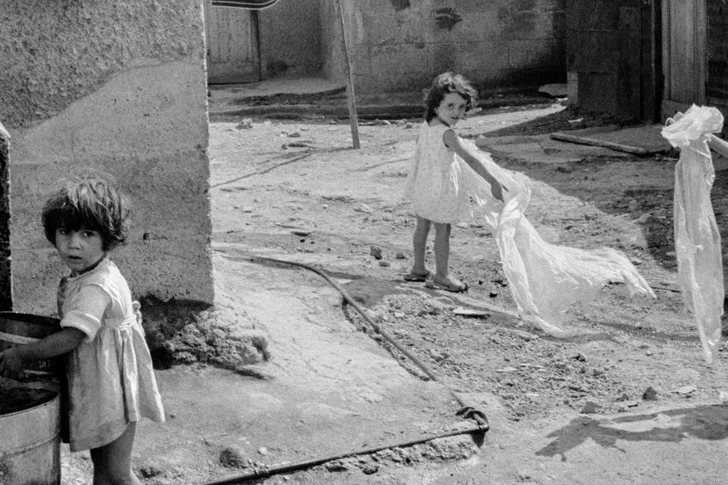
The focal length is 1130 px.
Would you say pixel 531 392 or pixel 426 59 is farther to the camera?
pixel 426 59

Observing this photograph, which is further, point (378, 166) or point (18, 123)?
point (378, 166)

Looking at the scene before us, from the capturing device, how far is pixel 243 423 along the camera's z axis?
13.5 ft

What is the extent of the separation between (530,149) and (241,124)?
3.83 m

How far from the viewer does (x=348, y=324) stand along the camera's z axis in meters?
5.51

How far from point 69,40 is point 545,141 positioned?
311 inches

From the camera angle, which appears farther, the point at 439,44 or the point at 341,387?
the point at 439,44

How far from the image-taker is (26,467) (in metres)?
2.93

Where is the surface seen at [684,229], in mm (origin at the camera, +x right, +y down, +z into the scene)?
(1343, -52, 4732)

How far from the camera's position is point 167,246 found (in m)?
4.55

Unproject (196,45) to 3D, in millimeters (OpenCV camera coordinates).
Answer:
(-666, -781, 4467)

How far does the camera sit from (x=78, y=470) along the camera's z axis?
3.75m

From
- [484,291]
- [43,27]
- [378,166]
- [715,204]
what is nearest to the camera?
[43,27]

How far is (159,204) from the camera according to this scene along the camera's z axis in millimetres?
4521

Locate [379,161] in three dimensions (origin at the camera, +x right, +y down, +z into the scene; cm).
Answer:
(15, -77, 1071)

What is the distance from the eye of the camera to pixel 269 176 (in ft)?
33.4

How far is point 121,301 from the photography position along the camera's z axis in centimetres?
314

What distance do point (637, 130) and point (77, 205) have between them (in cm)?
939

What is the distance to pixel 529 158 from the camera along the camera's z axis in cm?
1069

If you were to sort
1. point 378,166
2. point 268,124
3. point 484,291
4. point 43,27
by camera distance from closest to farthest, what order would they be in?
point 43,27 → point 484,291 → point 378,166 → point 268,124

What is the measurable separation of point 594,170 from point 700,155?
524 cm

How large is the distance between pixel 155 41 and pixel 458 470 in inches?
79.3

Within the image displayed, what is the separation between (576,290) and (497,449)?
4.90ft
